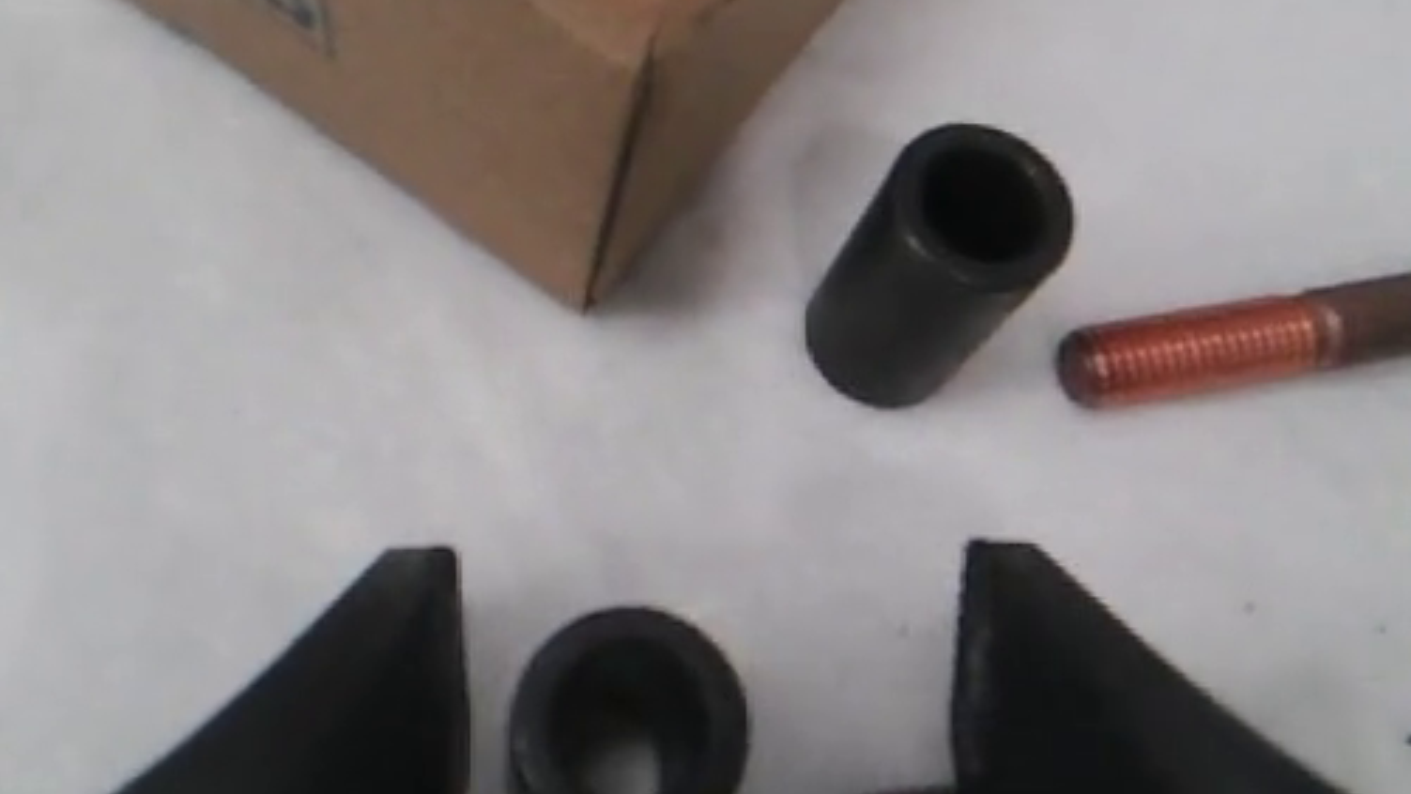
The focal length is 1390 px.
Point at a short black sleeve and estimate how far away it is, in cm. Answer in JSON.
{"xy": [626, 736], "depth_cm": 13.6}
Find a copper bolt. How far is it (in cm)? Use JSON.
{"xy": [1330, 322], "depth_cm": 16.0}
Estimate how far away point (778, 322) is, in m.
0.16
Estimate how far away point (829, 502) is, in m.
0.15
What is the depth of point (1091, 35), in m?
0.18
